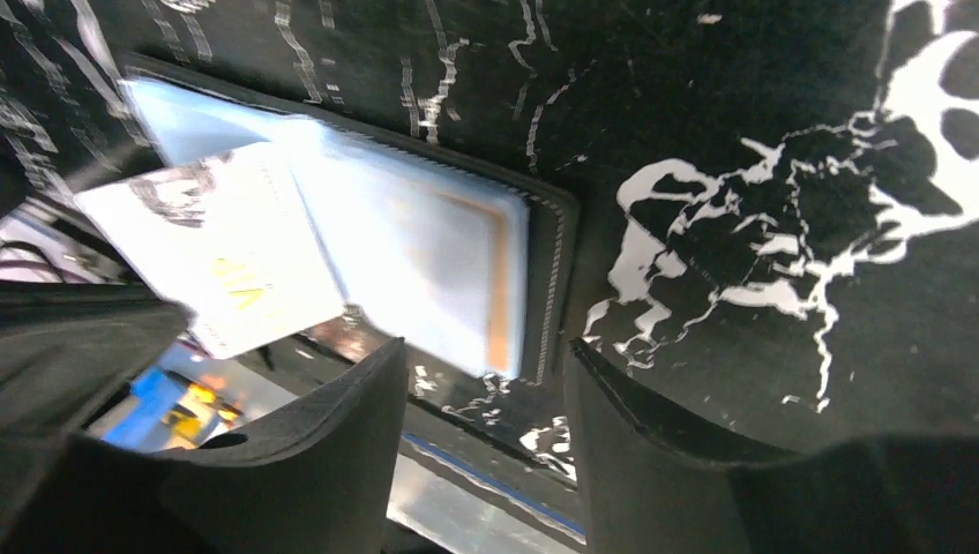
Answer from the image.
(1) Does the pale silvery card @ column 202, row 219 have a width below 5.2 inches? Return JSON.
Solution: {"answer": true}
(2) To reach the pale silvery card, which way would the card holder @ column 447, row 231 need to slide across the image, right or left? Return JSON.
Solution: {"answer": "left"}
